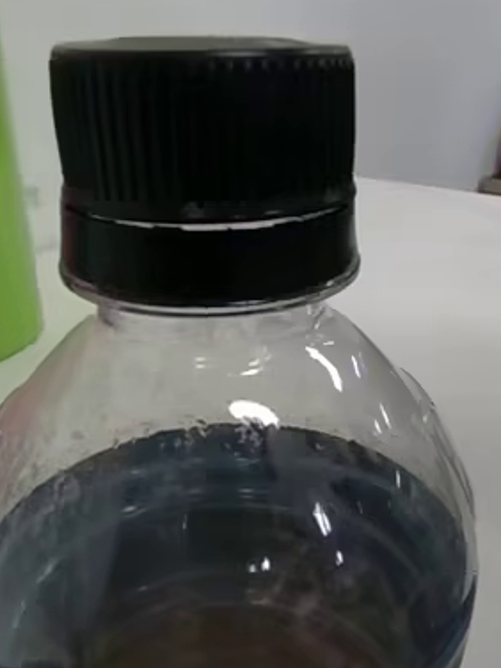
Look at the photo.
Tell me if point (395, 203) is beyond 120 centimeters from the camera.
nope
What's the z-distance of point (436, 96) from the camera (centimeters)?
about 120.8 centimeters
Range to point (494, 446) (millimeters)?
about 332 millimeters
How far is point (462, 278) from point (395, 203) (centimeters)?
about 25.4 centimeters
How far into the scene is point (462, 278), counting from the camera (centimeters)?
about 56.5 centimeters
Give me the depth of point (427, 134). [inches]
about 47.9 inches
